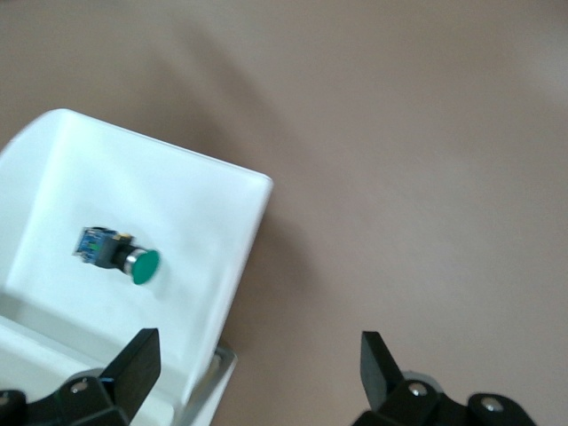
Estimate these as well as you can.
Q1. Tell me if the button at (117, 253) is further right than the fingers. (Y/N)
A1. N

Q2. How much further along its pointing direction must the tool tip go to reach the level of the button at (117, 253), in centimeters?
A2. about 18.6 cm

